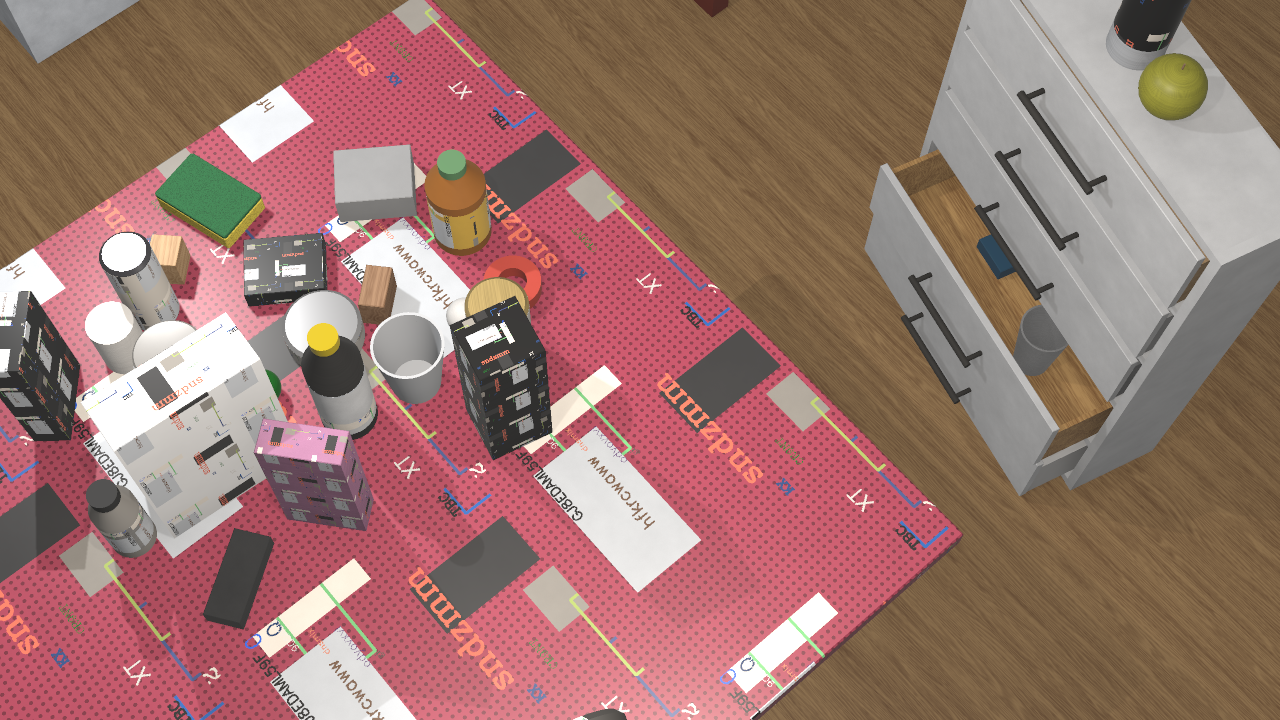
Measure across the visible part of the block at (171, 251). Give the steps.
Actual size: about 5.3 cm
Endpoints: (163, 235), (185, 279)
Size in pixels = sqrt((185 - 163)^2 + (279 - 235)^2) = 49 px
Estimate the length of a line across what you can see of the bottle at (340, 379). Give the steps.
Actual size: about 5.8 cm
Endpoints: (309, 390), (365, 372)
Size in pixels = sqrt((365 - 309)^2 + (390 - 372)^2) = 59 px
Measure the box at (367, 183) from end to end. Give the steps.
Actual size: about 8.9 cm
Endpoints: (334, 186), (414, 180)
Size in pixels = sqrt((414 - 334)^2 + (186 - 180)^2) = 80 px
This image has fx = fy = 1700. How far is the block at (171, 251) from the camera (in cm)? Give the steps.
Distance = focal length * actual size / size in pixels = 1700 * 5.3 / 49 = 183.9 cm
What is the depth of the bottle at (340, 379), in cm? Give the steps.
Distance = focal length * actual size / size in pixels = 1700 * 5.8 / 59 = 167.1 cm
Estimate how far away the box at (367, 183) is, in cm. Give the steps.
Distance = focal length * actual size / size in pixels = 1700 * 8.9 / 80 = 189.1 cm
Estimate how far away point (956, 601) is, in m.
2.641
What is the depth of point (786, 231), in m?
2.922
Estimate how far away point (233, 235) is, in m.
1.879
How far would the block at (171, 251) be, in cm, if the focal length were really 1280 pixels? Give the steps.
Distance = focal length * actual size / size in pixels = 1280 * 5.3 / 49 = 138.4 cm
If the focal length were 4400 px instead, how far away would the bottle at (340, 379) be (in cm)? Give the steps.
Distance = focal length * actual size / size in pixels = 4400 * 5.8 / 59 = 432.5 cm
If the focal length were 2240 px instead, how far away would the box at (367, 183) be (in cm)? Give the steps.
Distance = focal length * actual size / size in pixels = 2240 * 8.9 / 80 = 249.2 cm
